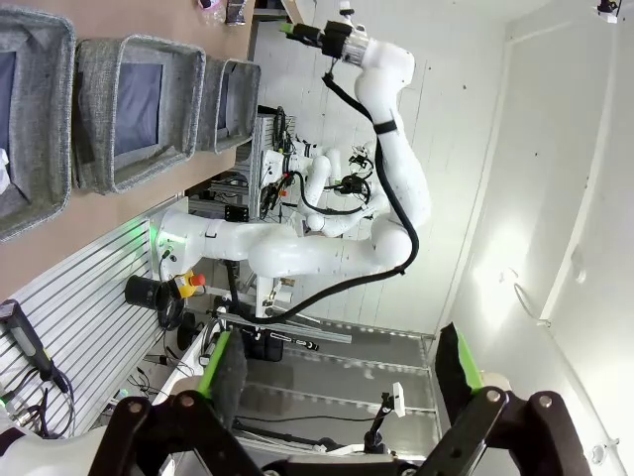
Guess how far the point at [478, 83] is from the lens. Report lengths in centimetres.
The point at [478, 83] sits about 335.5 centimetres away.
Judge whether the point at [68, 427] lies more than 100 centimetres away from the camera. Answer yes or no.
No.
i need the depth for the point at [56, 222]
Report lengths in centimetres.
40.8 centimetres or so.
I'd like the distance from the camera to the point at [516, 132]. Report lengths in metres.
2.939 metres from the camera.
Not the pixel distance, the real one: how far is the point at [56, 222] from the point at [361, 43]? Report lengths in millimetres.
Just about 732 millimetres.
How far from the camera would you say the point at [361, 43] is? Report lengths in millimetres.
Somewhere near 756 millimetres.
